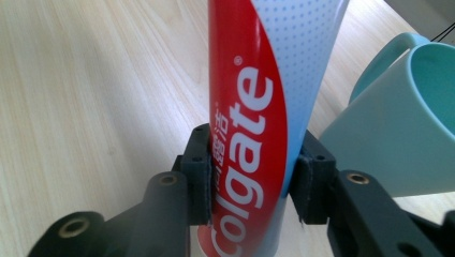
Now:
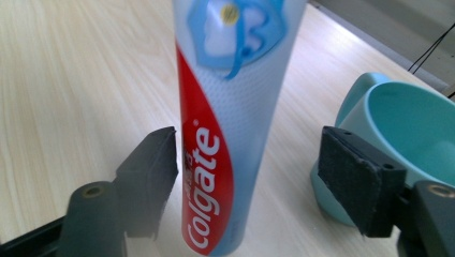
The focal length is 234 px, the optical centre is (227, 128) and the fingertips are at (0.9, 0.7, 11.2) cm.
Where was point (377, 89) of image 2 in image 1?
[419, 50]
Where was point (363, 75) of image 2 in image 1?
[398, 36]
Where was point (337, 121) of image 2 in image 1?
[354, 92]
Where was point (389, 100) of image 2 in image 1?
[425, 66]
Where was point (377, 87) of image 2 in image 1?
[419, 48]
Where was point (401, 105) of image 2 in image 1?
[437, 75]
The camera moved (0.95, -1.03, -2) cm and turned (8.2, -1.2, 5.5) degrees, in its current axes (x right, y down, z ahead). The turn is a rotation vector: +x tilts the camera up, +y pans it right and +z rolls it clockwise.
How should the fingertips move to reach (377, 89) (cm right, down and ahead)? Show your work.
In image 1: (419, 50)
Lens distortion: small
Corrected for the turn = (419, 50) rotated by (-8.2, 1.2, -5.5) degrees = (412, 67)
Parallax in x = 412 - 377 = 35 px
Pixels from centre = 412 - 227 = 185 px
Depth = (focal length * move right - pixels from centre * move ahead) / parallax = (234 * 0.95 - 185 * (-2)) / 35 = (222.3 - (-370)) / 35 = 592.3 / 35 = 16.9 cm
Right of the camera = (x - centre x) * depth / focal length = (377 - 227) * 16.9 / 234 = 10.8 cm
Down from the camera = (y - centre y) * depth / focal length = (89 - 128) * 16.9 / 234 = -2.8 cm
From the fingertips = (right, down, depth) - fingertips = (10.8, -2.8, 16.9) - (0.9, 0.7, 11.2) = (9.9, -3.5, 5.7) cm
Between the fingers? no
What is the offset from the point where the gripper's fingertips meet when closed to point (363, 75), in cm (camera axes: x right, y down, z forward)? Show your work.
In image 1: (398, 36)
Lens distortion: small
Corrected for the turn = (398, 36) rotated by (-8.2, 1.2, -5.5) degrees = (389, 56)
Parallax in x = 389 - 363 = 26 px
Pixels from centre = 389 - 227 = 162 px
Depth = (focal length * move right - pixels from centre * move ahead) / parallax = (234 * 0.95 - 162 * (-2)) / 26 = (222.3 - (-324)) / 26 = 546.3 / 26 = 21.0 cm
Right of the camera = (x - centre x) * depth / focal length = (363 - 227) * 21.0 / 234 = 12.2 cm
Down from the camera = (y - centre y) * depth / focal length = (75 - 128) * 21.0 / 234 = -4.8 cm
From the fingertips = (right, down, depth) - fingertips = (12.2, -4.8, 21.0) - (0.9, 0.7, 11.2) = (11.3, -5.5, 9.8) cm
Between the fingers? no
